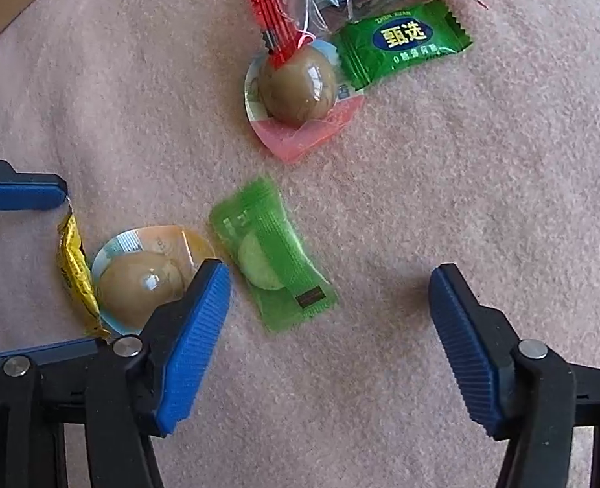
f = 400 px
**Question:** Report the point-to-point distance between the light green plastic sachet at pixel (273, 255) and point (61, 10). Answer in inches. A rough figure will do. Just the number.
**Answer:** 6

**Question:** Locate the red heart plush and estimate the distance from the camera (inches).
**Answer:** Red heart plush not found

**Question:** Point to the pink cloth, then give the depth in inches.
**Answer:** (549, 159), 5 inches

